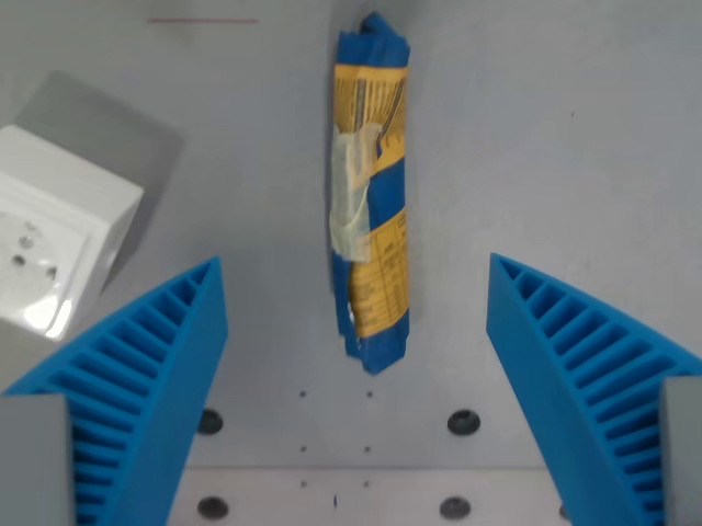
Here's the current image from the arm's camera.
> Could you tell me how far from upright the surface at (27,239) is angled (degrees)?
75 degrees
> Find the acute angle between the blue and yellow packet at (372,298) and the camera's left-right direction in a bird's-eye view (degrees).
87 degrees
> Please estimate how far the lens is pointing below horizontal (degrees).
67 degrees
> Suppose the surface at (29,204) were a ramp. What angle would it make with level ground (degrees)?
17 degrees
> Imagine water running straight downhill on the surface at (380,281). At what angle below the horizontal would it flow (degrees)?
39 degrees
